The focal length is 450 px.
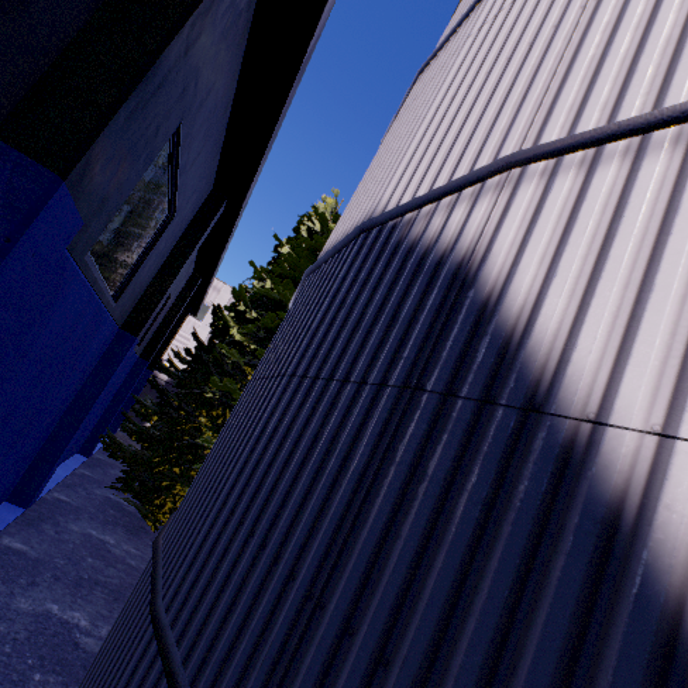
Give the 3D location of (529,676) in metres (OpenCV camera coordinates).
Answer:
(0.50, 0.89, 1.16)

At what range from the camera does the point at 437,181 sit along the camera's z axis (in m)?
3.05

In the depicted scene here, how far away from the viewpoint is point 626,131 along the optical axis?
76.6 inches

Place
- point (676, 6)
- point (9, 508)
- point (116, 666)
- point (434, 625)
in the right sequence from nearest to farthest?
1. point (434, 625)
2. point (676, 6)
3. point (116, 666)
4. point (9, 508)

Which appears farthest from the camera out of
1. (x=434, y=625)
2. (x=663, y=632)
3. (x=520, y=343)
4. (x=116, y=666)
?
(x=116, y=666)

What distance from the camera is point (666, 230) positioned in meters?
1.59

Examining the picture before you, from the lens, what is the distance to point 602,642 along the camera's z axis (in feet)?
3.59

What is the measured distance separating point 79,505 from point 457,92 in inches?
595

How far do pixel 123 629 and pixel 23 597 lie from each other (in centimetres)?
595

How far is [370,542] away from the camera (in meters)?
1.74

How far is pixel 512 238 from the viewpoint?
2.10 meters

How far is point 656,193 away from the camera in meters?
1.70

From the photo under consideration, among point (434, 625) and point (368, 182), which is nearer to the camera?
point (434, 625)

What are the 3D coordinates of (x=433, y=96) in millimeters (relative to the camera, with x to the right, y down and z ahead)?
(823, -2245, 4190)

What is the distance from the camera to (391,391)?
2.15 metres

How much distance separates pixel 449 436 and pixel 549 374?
439mm

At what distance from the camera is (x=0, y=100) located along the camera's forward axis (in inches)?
126

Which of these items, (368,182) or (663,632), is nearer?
(663,632)

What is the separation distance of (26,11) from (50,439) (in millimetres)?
11256

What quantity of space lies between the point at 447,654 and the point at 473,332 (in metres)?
1.21

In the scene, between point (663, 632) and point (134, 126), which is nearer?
point (663, 632)

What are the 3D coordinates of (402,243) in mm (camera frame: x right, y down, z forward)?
(386, -651, 2960)

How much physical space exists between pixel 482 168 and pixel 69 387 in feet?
36.3
